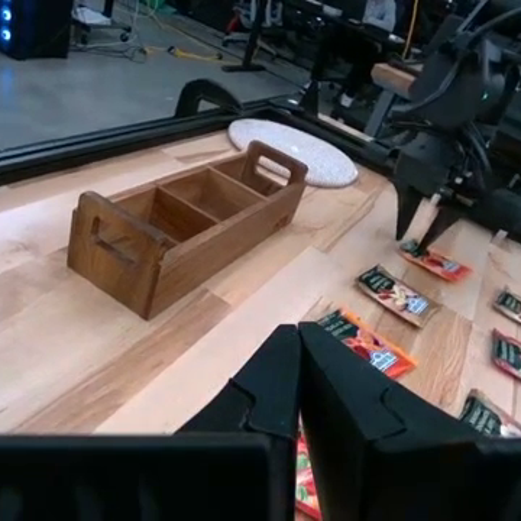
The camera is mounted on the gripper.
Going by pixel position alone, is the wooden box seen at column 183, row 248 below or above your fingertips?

above

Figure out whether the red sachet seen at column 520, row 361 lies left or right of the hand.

right

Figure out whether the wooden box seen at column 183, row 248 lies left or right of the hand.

left

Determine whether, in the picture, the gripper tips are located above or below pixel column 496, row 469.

above

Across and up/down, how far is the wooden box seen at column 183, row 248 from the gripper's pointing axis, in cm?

6.1 centimeters left; 4.2 centimeters down

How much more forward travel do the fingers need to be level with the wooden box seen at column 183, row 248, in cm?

roughly 20.6 centimeters

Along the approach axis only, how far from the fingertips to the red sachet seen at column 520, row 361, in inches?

roughly 10.7 inches

